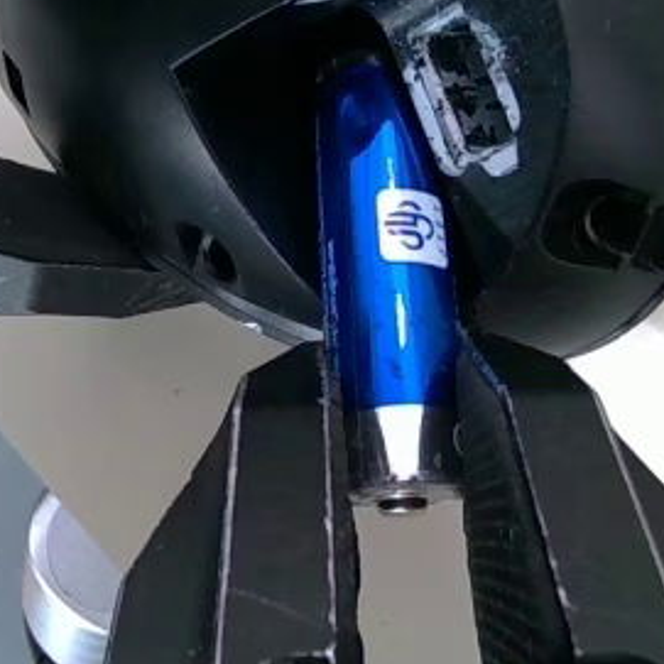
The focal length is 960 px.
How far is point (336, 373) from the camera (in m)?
0.094
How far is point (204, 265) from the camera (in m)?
0.109
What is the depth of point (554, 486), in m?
0.068
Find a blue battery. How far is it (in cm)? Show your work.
Location: (390, 332)
Edge pixels: (325, 286), (452, 278)
Size in the image = sqrt((452 - 325)^2 + (286 - 278)^2) = 127 px
Physical size ≈ 1.3 cm
Depth = focal length * physical size / size in the image = 960 * 1.3 / 127 = 9.8 cm
